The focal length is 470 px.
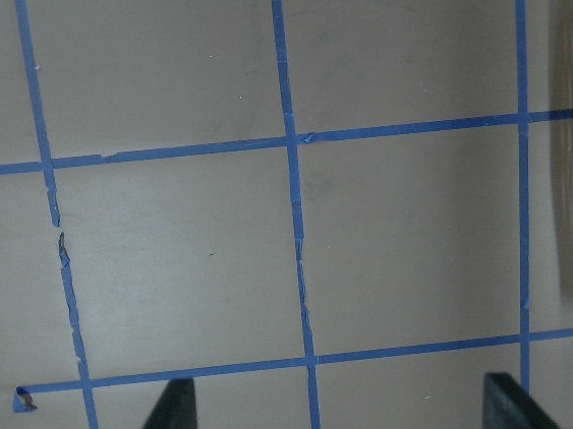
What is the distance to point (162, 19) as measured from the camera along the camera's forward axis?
1.498 feet

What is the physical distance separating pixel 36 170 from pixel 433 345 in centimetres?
45.3

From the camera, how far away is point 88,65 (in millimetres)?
463

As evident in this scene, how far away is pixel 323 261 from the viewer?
0.498 m

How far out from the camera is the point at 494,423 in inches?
5.30

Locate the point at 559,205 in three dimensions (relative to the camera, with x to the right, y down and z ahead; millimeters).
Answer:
(287, -9, 490)

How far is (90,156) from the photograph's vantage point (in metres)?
0.478

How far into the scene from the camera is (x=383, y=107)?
1.547 ft

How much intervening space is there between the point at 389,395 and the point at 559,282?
224mm

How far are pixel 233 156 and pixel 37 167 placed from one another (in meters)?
0.195

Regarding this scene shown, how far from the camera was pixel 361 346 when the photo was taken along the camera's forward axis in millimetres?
515

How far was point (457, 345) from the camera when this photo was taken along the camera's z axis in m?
0.515

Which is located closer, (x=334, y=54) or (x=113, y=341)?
(x=334, y=54)

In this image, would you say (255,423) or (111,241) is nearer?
(111,241)

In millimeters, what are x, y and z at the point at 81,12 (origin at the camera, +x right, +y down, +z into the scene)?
(-194, -192, 455)

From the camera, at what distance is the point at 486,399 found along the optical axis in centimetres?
14.0

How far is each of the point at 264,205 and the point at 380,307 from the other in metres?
0.166

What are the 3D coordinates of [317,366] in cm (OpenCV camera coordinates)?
(3.4, 16.7, 51.8)

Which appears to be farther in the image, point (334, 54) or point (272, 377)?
point (272, 377)

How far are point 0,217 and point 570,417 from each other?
25.95 inches

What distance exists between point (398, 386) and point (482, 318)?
0.393 ft
